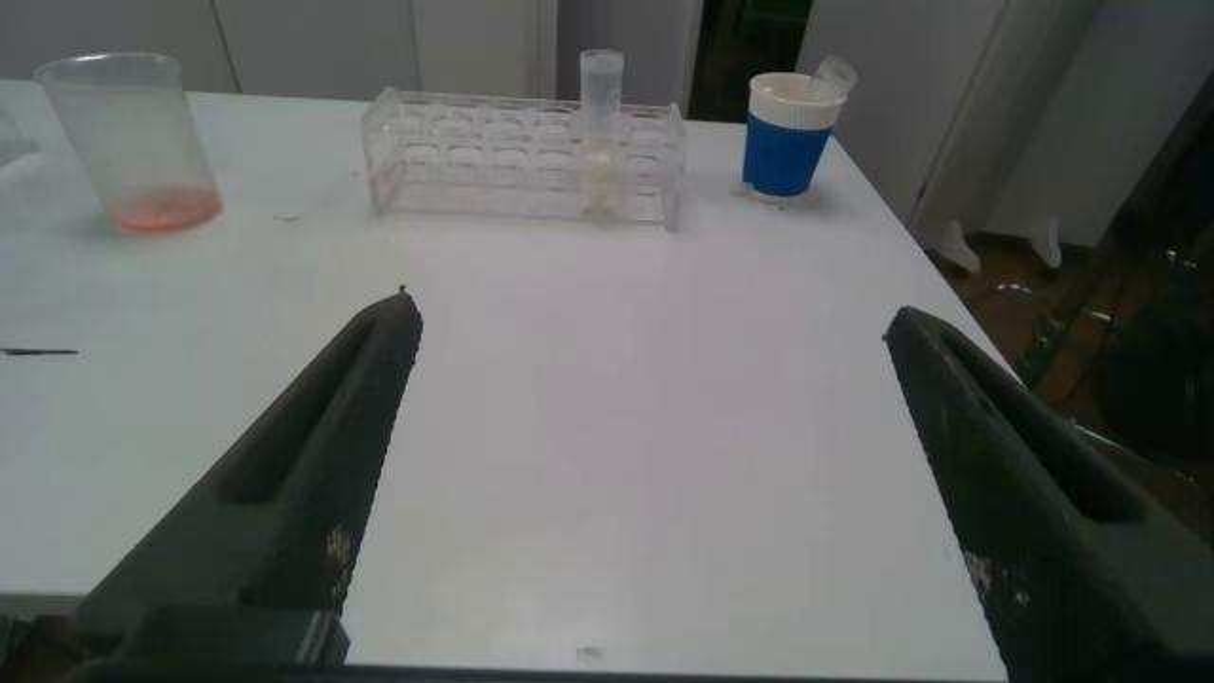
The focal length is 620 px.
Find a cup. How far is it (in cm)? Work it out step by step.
Position in the image: (116, 93)
Edge pixels: (102, 55), (155, 231)
Apparent size = √((155 − 102)² + (231 − 55)²) = 184 px
Real size ≈ 12.0 cm
Distance = focal length × real size ÷ apparent size = 620 × 12.0 ÷ 184 = 40.4 cm
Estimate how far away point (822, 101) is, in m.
0.501
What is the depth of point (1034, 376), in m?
1.091
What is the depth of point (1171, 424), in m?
1.271
